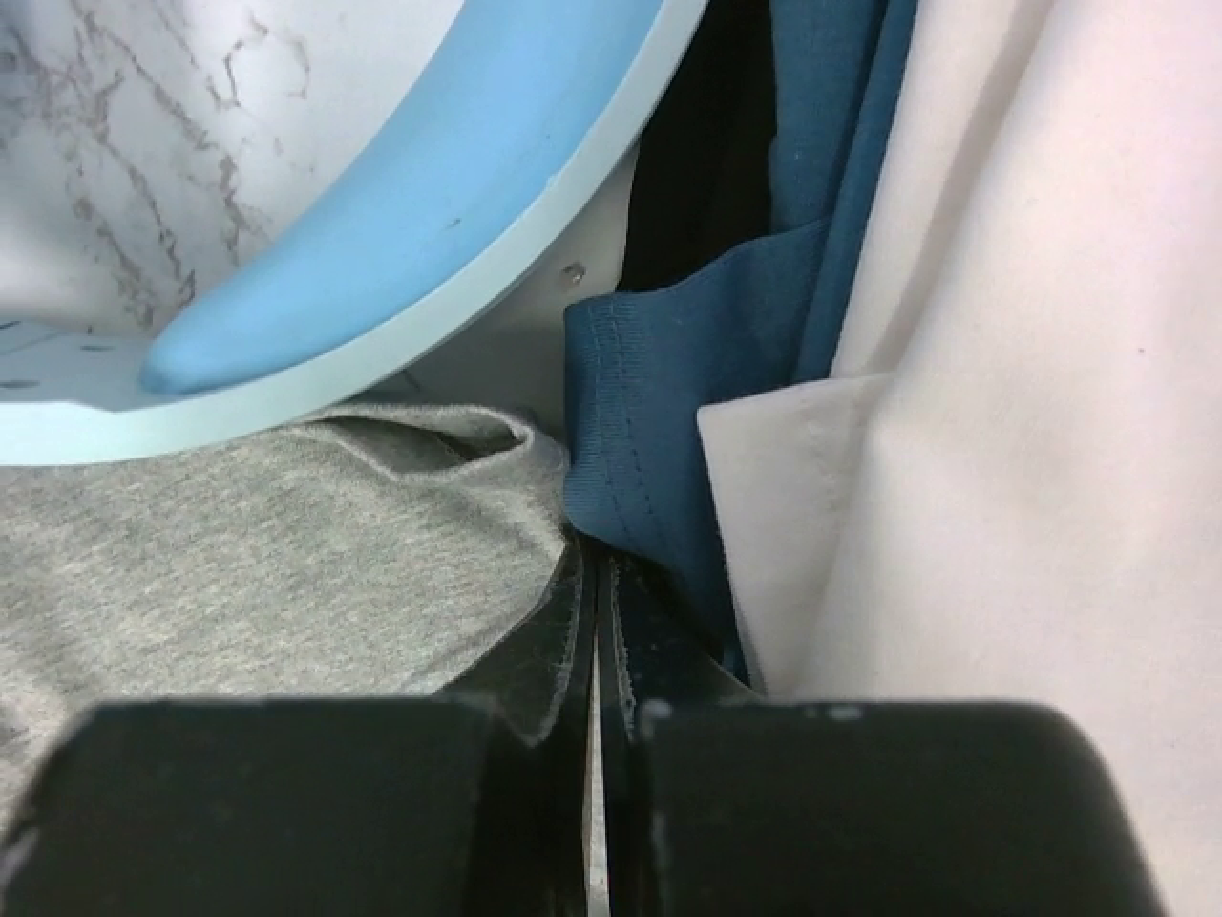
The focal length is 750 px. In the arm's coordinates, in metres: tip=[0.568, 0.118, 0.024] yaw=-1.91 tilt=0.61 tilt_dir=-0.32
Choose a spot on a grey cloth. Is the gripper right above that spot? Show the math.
Grey cloth: at (350, 553)
Where the gripper would land: (598, 553)
Gap right in the image ≈ -0.053 m
Gap up in the image ≈ 0.000 m
Image right, in the arm's axes = (cos(yaw), sin(yaw)) = (cos(-1.91), sin(-1.91)) = (-0.333, -0.943)
Image up, in the arm's axes = (-sin(yaw), cos(yaw)) = (0.943, -0.333)
Move = gap right × image right + gap up × image up = -0.053 × (-0.333, -0.943) + 0.000 × (0.943, -0.333) = (0.018, 0.050) m
Target = tip + move = (0.568, 0.118) + (0.018, 0.050) = (0.586, 0.168) m
Distance to move = √(0.018² + 0.050²) = 0.053 m
Lined up (within 0.02 m)? 0.053 ≥ 0.02, so no
